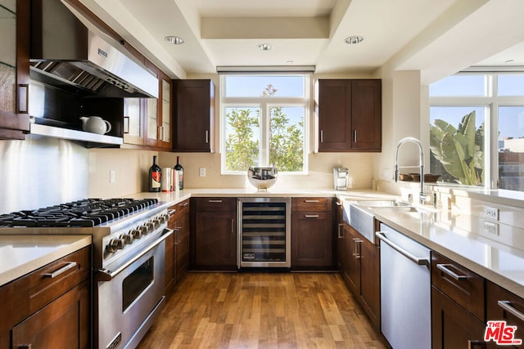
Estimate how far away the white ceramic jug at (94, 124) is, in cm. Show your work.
Endpoints: (81, 123), (111, 127)
Real size ≈ 20.2 cm
Size in the image = √((111 − 81)² + (127 − 123)²) = 30 px
Focal length ≈ 290 px
Depth = focal length × real size ÷ size in the image = 290 × 20.2 ÷ 30 = 195.3 cm
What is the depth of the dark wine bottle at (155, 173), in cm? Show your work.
Endpoints: (154, 155), (154, 192)
Real size ≈ 40.3 cm
Size in the image = 192 − 155 = 37 px
Depth = focal length × real size ÷ size in the image = 290 × 40.3 ÷ 37 = 315.9 cm
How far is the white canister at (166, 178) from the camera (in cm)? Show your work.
Endpoints: (167, 167), (166, 192)
Real size ≈ 27.8 cm
Size in the image = √((167 − 166)² + (192 − 167)²) = 25 px
Depth = focal length × real size ÷ size in the image = 290 × 27.8 ÷ 25 = 322.5 cm
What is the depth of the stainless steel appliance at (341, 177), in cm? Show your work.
Endpoints: (341, 166), (341, 190)
Real size ≈ 30.5 cm
Size in the image = 190 − 166 = 24 px
Depth = focal length × real size ÷ size in the image = 290 × 30.5 ÷ 24 = 368.5 cm
